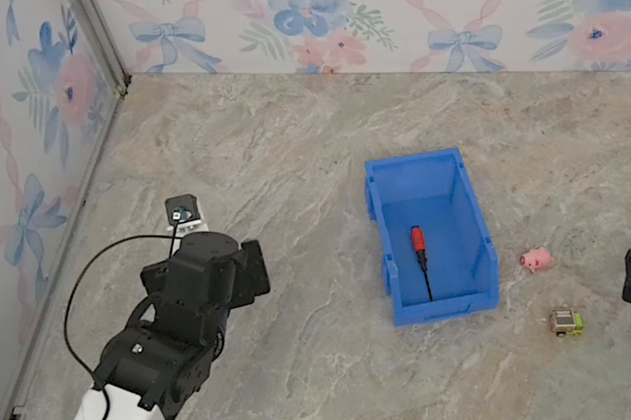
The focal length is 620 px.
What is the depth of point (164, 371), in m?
0.536
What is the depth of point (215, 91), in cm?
120.6
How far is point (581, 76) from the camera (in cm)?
123.5
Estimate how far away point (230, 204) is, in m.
1.045
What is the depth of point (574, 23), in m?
1.167
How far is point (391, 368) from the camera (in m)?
0.873
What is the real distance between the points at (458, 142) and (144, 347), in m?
0.701
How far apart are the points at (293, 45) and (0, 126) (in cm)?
52.0
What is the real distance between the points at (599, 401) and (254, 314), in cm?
50.1
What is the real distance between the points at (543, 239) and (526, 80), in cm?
35.9
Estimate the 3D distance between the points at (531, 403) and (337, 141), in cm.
53.9
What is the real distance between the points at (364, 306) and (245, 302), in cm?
25.2
